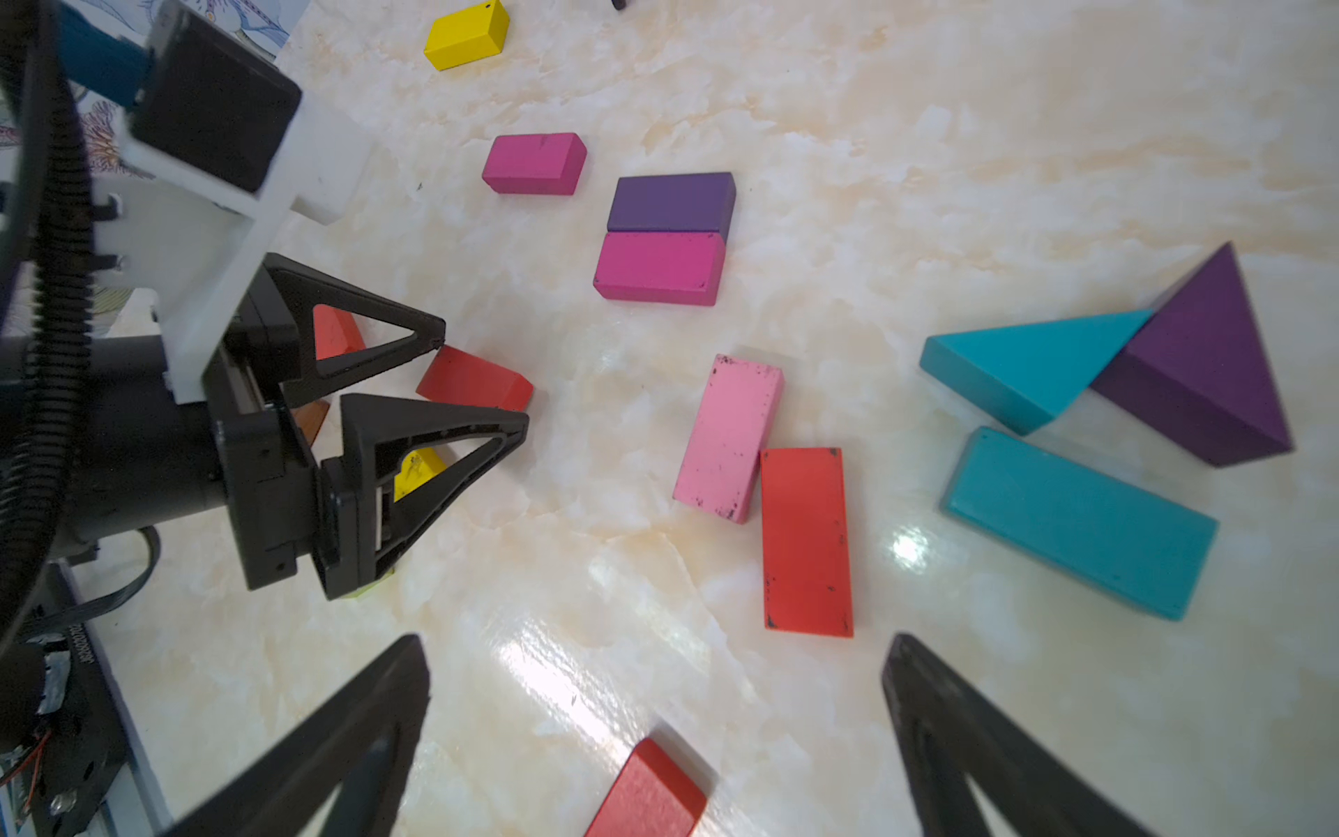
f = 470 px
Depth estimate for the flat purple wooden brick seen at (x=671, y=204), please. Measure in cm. It's roughly 22.7 centimetres from the lens.
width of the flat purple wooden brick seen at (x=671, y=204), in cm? I'd say 2.8 centimetres.
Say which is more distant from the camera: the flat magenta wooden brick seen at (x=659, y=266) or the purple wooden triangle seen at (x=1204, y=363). I think the flat magenta wooden brick.
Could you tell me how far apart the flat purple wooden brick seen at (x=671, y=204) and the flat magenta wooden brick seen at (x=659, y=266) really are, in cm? They're about 3.1 centimetres apart.
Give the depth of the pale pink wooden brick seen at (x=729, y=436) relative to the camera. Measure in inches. That's 7.4 inches.
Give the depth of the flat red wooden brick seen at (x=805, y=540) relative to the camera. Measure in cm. Around 16.9 centimetres.
